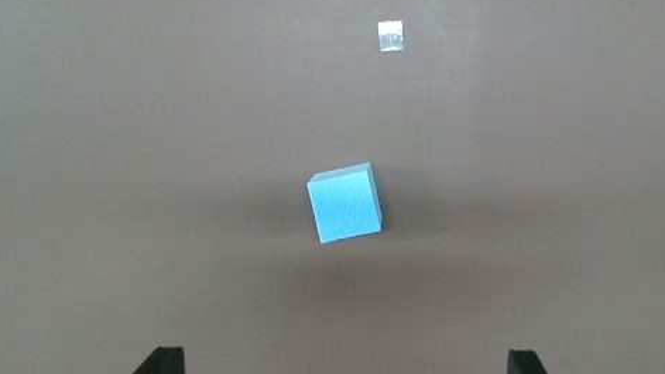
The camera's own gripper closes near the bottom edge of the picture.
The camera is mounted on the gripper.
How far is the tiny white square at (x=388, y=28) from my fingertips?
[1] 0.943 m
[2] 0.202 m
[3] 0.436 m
3
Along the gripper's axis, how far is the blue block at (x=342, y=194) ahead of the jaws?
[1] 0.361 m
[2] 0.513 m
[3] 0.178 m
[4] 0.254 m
1
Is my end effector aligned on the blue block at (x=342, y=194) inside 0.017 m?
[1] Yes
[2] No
2
